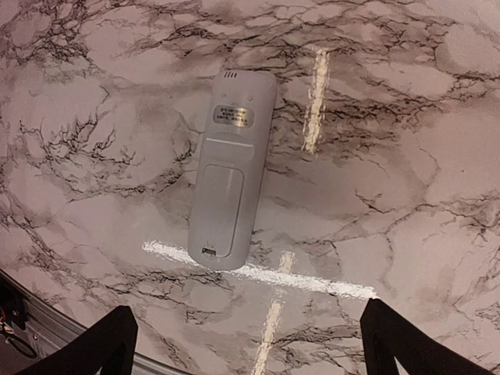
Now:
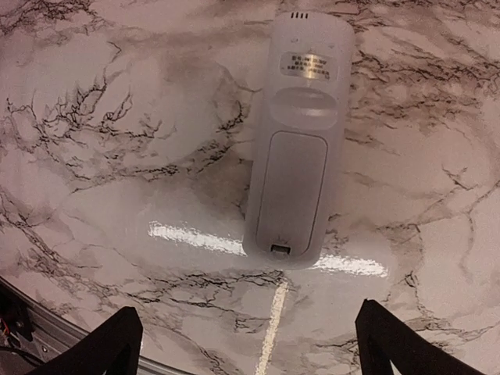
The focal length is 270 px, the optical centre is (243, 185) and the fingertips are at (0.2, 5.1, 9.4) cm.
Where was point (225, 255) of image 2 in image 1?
[177, 256]
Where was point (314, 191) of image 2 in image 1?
[233, 210]
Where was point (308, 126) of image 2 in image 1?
[230, 161]
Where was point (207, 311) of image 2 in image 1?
[165, 303]
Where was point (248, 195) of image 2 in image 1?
[190, 211]
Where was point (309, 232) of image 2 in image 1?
[230, 240]
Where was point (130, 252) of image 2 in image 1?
[109, 252]
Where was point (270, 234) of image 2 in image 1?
[201, 240]
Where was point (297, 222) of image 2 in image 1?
[220, 231]
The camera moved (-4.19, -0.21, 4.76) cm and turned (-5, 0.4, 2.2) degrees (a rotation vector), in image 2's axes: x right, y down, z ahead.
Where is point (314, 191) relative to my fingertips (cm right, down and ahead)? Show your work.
Match in image 1: (233, 210)
Lens distortion: small
With the camera's turn undone = (233, 210) rotated by (5, -0.4, -2.2) degrees = (232, 187)
Shift in x = 232 − 314 = -82 px
Pixels from centre = 232 − 243 = -11 px
Depth = (focal length × move right − pixels from centre × move ahead) / shift = (270 × (-4.19) − (-11) × 4.76) / (-82) = (-1131.3 − (-52.36)) / (-82) = -1078.94 / (-82) = 13.2 cm
Right of the camera = (x − centre x) × depth / focal length = (314 − 243) × 13.2 / 270 = 3.5 cm
Down from the camera = (y − centre y) × depth / focal length = (191 − 185) × 13.2 / 270 = 0.3 cm
From the fingertips = (right, down, depth) − fingertips = (3.5, 0.3, 13.2) − (0.2, 5.1, 9.4) = (3.3, -4.8, 3.8) cm
Would closing now pinch that exact spot? no
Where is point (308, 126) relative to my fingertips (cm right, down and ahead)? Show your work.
Match in image 1: (230, 161)
Lens distortion: small
With the camera's turn undone = (230, 161) rotated by (5, -0.4, -2.2) degrees = (227, 138)
Shift in x = 227 − 308 = -81 px
Pixels from centre = 227 − 243 = -16 px
Depth = (focal length × move right − pixels from centre × move ahead) / shift = (270 × (-4.19) − (-16) × 4.76) / (-81) = (-1131.3 − (-76.16)) / (-81) = -1055.14 / (-81) = 13.0 cm
Right of the camera ≈ 3.2 cm
Down from the camera ≈ -3.0 cm
From the fingertips = (right, down, depth) − fingertips = (3.2, -3.0, 13.0) − (0.2, 5.1, 9.4) = (3.0, -8.1, 3.6) cm
Would closing now pinch that exact spot? no
